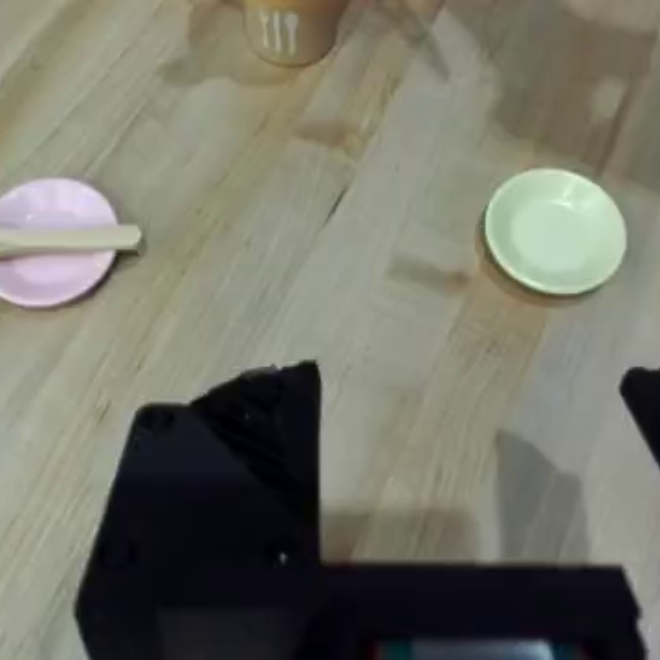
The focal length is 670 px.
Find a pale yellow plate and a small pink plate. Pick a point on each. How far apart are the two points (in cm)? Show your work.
Pale yellow plate: pixel (554, 226), depth ≈ 38.5 cm
Small pink plate: pixel (41, 281), depth ≈ 36.7 cm
Difference in the image plane ≈ 29.0 cm
Depth difference = 38.5 - 36.7 = 1.8 cm
Total distance = √(difference in the image plane² + depth difference²) = √(29.0² + 1.8²) = 29.1 cm
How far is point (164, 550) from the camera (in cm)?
12.8
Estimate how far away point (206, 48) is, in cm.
43.2
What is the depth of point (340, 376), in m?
0.356
